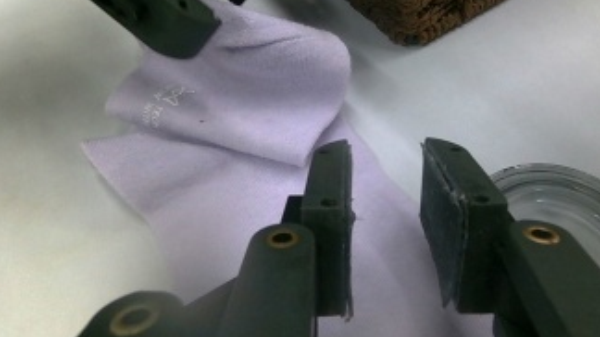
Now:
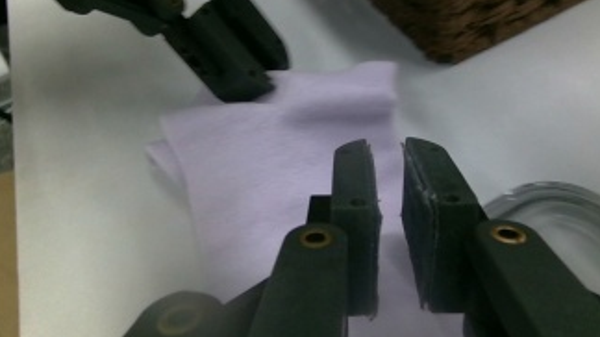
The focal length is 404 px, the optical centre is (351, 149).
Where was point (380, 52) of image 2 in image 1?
[344, 40]
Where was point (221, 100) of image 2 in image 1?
moved
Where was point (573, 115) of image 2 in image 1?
[556, 89]
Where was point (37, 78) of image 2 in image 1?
out of view
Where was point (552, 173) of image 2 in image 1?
[536, 154]
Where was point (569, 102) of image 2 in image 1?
[551, 76]
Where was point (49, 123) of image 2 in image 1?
out of view
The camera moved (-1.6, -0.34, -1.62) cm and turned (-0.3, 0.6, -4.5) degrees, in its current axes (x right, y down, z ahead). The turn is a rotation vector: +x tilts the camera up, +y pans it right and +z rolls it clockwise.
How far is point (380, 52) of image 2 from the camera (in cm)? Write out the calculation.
Same point in image 1: (344, 40)
Lens distortion: small
With the camera's turn undone = (344, 40) rotated by (0.3, -0.6, 4.5) degrees = (348, 37)
Disparity in x = 348 - 380 = -32 px
Pixels from centre = 348 - 351 = -3 px
Depth = (focal length * move right - pixels from centre * move ahead) / disparity = (404 * (-1.6) - (-3) * (-1.62)) / (-32) = (-646.4 - 4.86) / (-32) = -651.26 / (-32) = 20.4 cm
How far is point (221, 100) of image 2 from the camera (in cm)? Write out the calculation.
Same point in image 1: it moved, so can't triangulate
Depth ≈ 16.6 cm
